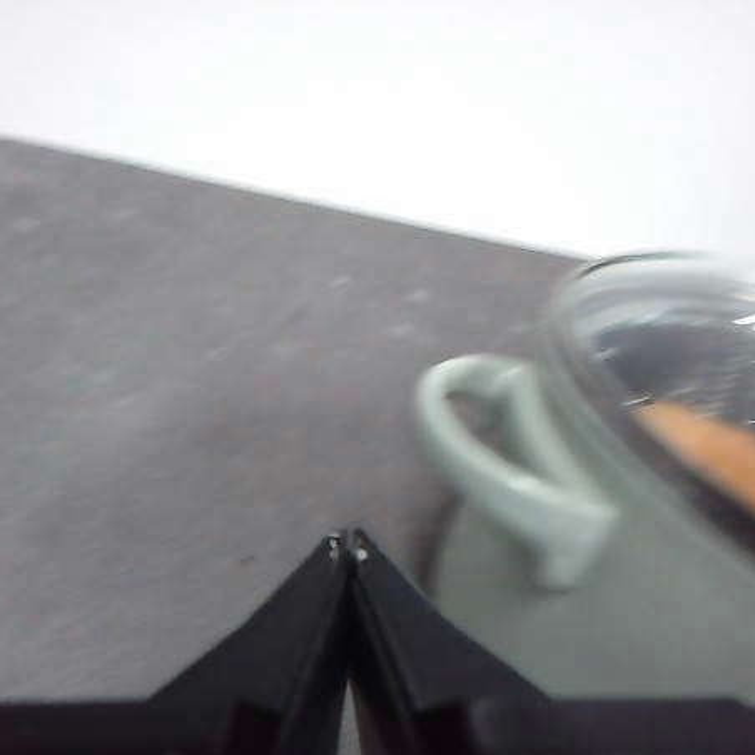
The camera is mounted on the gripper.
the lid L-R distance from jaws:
152 millimetres to the right
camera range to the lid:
306 millimetres
